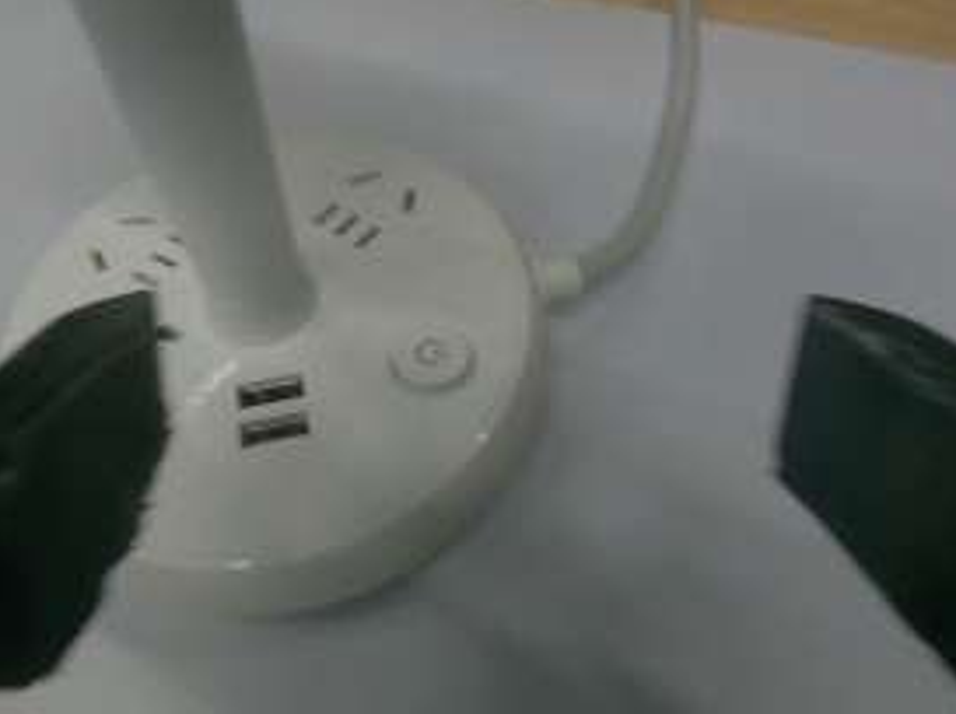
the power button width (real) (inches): 0.6
